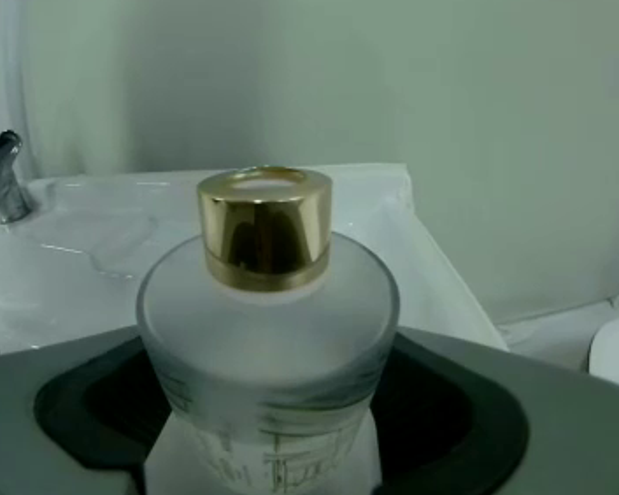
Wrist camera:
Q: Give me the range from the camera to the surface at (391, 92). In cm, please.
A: 33.1cm
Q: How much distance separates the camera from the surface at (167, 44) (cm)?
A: 29.4cm
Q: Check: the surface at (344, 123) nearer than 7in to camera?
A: no
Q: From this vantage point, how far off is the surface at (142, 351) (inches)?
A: 2.4in
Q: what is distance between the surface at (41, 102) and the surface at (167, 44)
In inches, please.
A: 13.7in
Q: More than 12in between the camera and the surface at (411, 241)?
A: no
